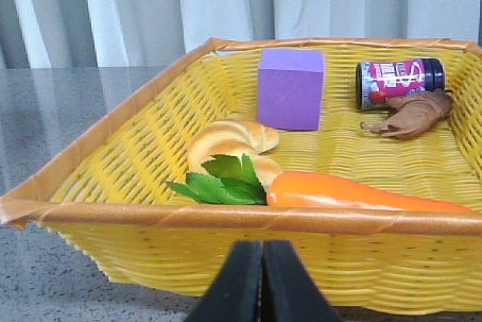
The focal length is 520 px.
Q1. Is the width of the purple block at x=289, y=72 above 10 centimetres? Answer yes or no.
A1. no

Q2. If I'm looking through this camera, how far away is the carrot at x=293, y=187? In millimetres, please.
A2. 299

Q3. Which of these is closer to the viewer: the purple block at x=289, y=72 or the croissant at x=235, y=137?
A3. croissant

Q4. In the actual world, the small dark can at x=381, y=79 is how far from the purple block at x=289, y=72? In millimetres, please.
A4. 98

